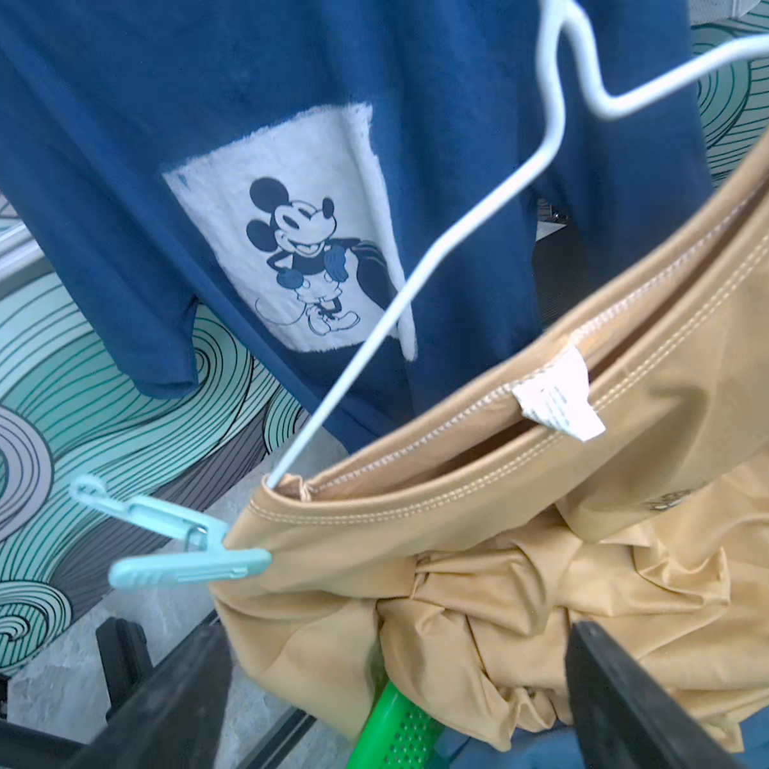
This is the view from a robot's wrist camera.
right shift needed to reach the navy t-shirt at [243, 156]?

No

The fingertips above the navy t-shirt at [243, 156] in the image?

No

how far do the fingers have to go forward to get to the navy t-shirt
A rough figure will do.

About 271 millimetres

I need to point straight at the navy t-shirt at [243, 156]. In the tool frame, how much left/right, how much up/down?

104 millimetres left, then 90 millimetres up

